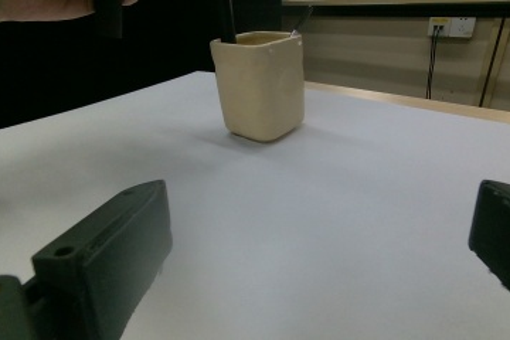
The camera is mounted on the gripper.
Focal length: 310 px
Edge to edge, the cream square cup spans 3.8 in.
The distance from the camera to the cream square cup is 12.2 in.
